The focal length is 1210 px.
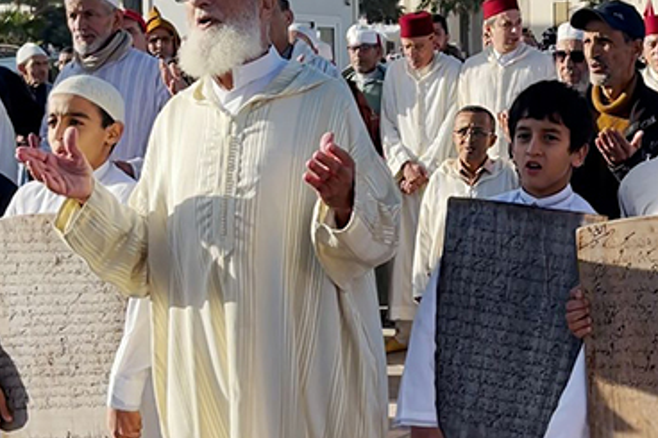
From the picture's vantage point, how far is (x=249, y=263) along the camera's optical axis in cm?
323

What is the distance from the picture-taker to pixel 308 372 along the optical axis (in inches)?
128

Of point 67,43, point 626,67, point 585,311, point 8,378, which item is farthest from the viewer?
point 67,43

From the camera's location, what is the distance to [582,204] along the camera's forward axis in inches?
135

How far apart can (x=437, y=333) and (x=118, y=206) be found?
0.94 metres

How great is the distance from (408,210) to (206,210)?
16.7 feet

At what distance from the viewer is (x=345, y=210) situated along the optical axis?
3.04 m

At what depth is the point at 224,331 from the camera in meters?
3.26

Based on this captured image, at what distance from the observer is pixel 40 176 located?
3.06 m

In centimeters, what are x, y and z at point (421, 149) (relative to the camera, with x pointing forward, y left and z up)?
(839, -64, 48)

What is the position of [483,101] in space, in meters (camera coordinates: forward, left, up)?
(7.93, -1.02, 0.78)

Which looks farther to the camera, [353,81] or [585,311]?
[353,81]

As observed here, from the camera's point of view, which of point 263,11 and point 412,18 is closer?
point 263,11

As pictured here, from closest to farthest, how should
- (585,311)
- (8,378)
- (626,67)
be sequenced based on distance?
(585,311) → (8,378) → (626,67)

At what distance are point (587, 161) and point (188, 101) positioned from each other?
4.77ft

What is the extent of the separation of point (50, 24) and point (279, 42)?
5973 cm

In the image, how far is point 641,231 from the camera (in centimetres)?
301

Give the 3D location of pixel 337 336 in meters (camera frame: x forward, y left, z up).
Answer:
(3.29, -0.02, -0.32)

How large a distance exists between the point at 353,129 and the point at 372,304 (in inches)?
19.8

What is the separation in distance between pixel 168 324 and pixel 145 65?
10.1 feet

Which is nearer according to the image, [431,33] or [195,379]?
[195,379]

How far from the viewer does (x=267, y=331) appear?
3230 millimetres

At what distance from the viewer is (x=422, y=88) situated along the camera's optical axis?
328 inches
